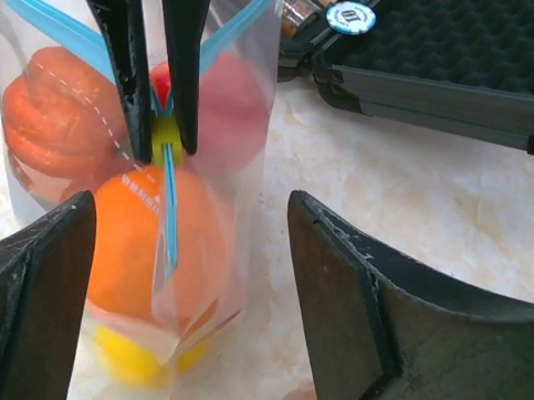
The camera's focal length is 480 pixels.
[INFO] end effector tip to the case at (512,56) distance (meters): 0.300
